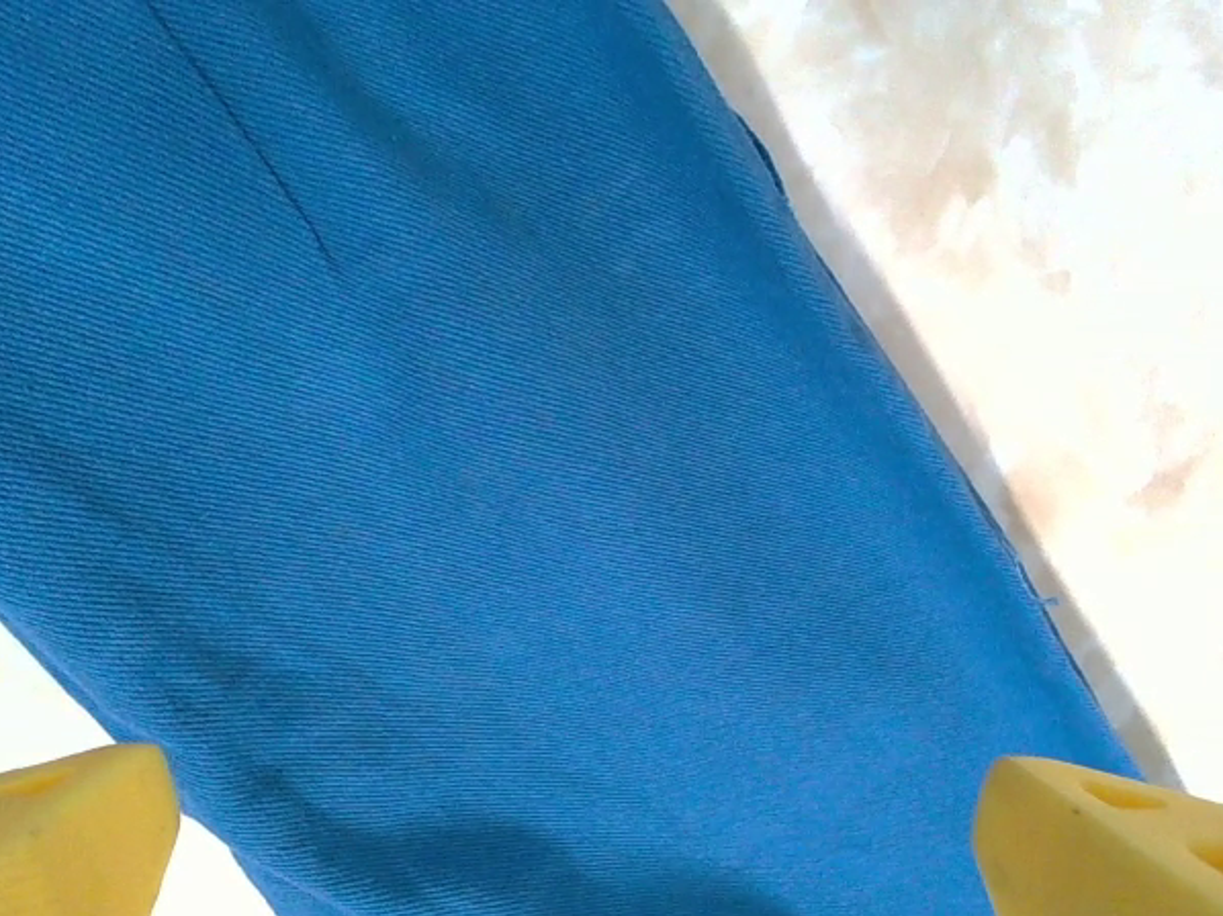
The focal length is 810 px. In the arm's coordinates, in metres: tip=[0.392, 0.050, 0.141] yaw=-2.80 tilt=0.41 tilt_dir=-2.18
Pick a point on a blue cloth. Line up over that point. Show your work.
Blue cloth: pixel (424, 440)
Going straight down, the gripper lands at: (426, 549)
Gap right in the picture ≈ 0.000 m
Gap up in the picture ≈ 0.027 m
Picture right, in the arm's axes = (cos(yaw), sin(yaw)) = (cos(-2.80), sin(-2.80)) = (-0.942, -0.335)
Picture up, in the arm's axes = (-sin(yaw), cos(yaw)) = (0.335, -0.942)
Move = gap right * picture right + gap up * picture up = 0.000 * (-0.942, -0.335) + 0.027 * (0.335, -0.942) = (0.009, -0.025) m
New position = tip + move = (0.392, 0.050) + (0.009, -0.025) = (0.401, 0.025) m
Distance to move = sqrt(0.009^2 + (-0.025)^2) = 0.027 m
Already lined up (within 0.02 m)? 0.027 >= 0.02, so no
